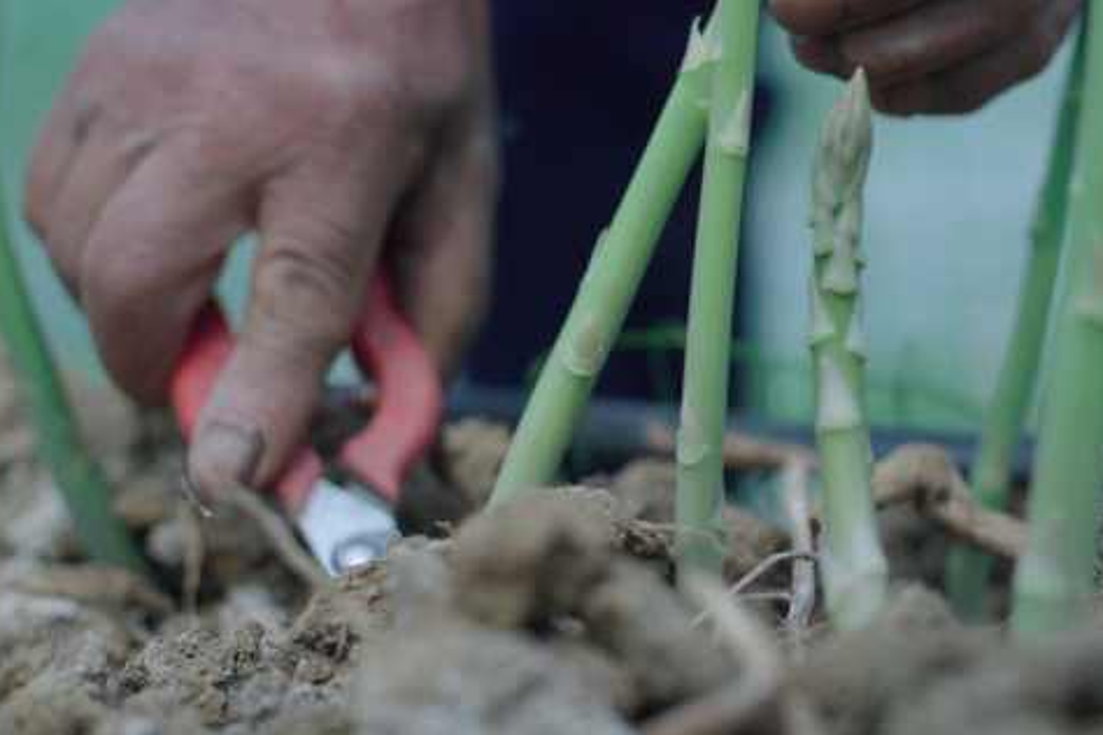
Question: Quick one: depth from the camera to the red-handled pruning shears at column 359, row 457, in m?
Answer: Approximately 0.499 m.

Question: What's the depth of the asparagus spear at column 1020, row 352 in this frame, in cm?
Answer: Approximately 50.6 cm.

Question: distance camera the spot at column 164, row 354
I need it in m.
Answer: Approximately 0.510 m.

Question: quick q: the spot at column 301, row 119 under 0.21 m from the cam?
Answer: Nope.

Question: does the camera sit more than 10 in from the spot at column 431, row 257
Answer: Yep.

